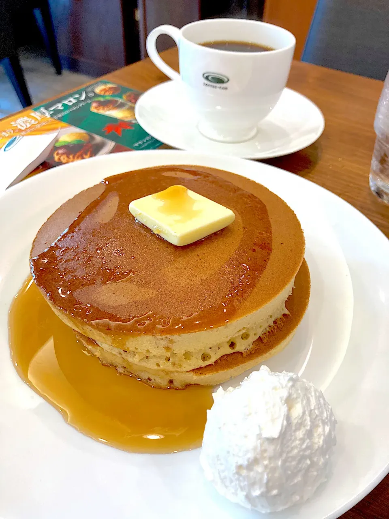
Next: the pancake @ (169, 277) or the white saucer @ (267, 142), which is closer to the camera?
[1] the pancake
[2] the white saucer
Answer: [1]
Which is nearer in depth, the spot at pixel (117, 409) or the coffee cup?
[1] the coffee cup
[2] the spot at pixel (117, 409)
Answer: [2]
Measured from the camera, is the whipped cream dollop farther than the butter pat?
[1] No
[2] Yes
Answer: [1]
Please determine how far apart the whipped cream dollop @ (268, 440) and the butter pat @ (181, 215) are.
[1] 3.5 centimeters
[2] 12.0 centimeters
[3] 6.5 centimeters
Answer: [2]
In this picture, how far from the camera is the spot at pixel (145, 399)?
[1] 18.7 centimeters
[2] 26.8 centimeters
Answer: [2]
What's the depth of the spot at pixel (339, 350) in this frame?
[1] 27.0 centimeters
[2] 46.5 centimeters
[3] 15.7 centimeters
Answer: [1]
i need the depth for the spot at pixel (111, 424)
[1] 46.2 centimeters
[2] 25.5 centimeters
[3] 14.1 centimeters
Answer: [2]
